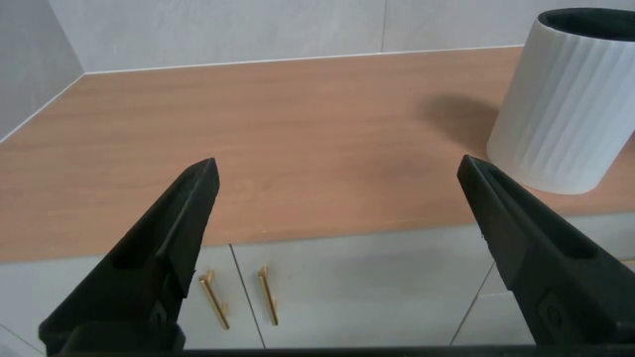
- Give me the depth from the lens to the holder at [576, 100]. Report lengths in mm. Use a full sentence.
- The holder at [576, 100] appears at a camera distance of 363 millimetres.
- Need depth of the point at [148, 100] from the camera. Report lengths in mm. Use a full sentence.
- The z-distance from the camera to the point at [148, 100] is 686 millimetres.
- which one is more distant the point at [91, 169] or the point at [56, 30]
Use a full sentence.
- Between the point at [91, 169] and the point at [56, 30], the one lying at greater depth is the point at [56, 30].
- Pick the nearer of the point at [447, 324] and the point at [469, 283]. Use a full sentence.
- Comparing the point at [447, 324] and the point at [469, 283], the smaller distance from the camera belongs to the point at [469, 283].
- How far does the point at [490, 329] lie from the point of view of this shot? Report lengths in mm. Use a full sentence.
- From the viewpoint of this photo, the point at [490, 329] is 740 millimetres away.
